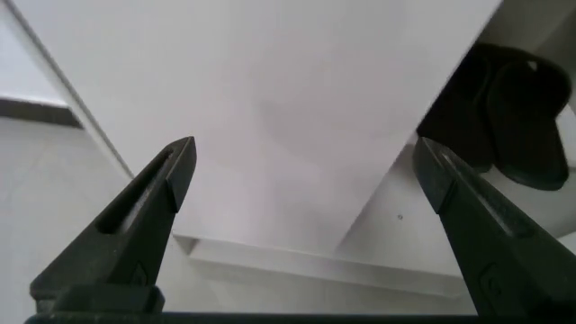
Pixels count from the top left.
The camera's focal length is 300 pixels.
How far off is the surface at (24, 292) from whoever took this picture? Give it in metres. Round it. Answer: About 0.50 metres
